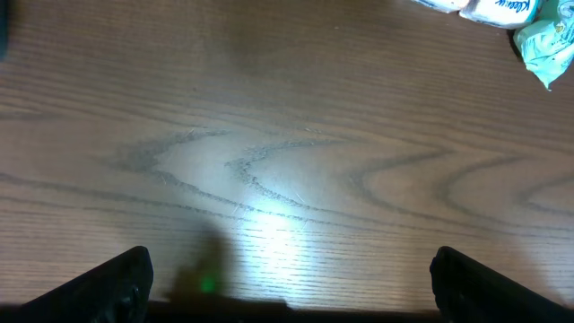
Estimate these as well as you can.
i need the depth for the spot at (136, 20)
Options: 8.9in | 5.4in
8.9in

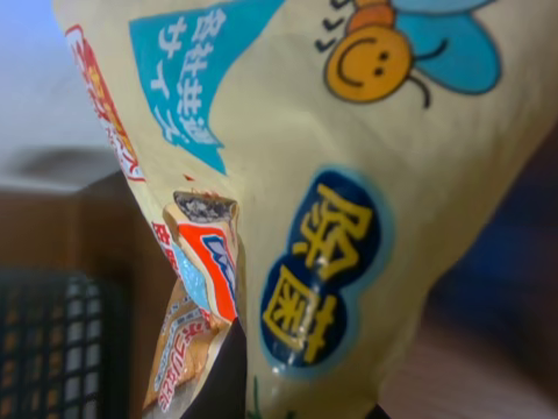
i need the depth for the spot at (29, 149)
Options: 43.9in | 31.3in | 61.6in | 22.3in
22.3in

